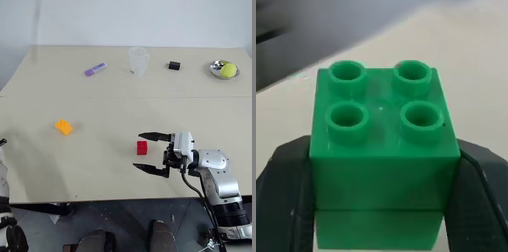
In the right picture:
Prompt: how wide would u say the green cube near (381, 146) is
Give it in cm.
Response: 3.1 centimeters.

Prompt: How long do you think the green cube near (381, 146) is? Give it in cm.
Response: 4.7 centimeters.

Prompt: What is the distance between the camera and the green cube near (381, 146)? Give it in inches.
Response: 3.3 inches.

